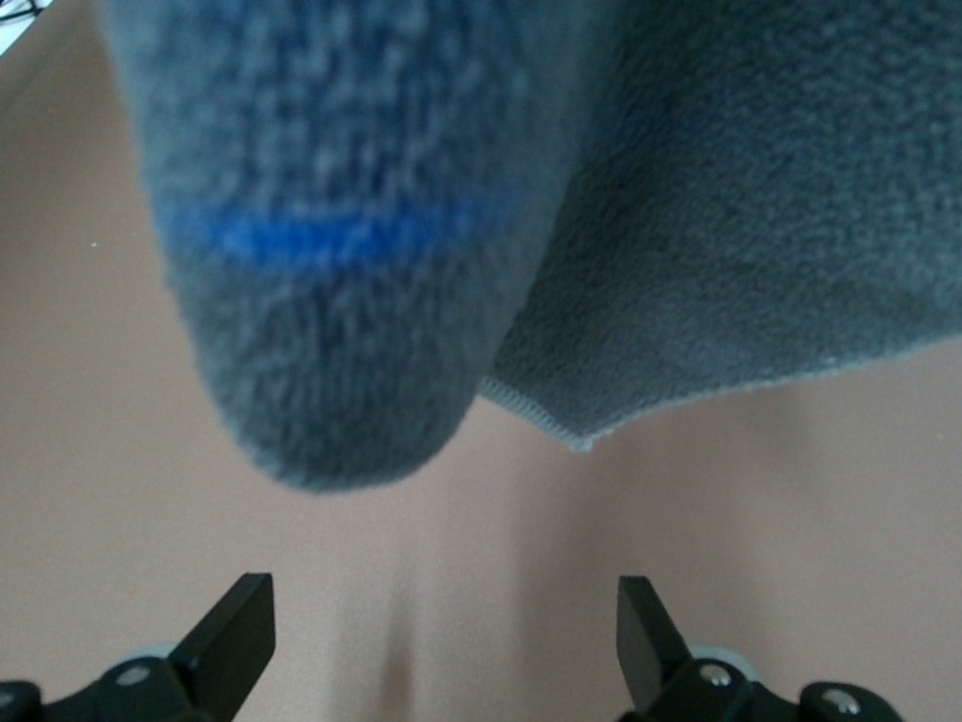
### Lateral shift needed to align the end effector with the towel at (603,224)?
It comes to 36 millimeters right.

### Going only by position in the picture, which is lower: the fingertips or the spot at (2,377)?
The fingertips are lower in the picture.

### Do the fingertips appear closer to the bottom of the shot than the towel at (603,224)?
Yes.

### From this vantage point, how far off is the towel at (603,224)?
It's roughly 124 millimeters from the lens.

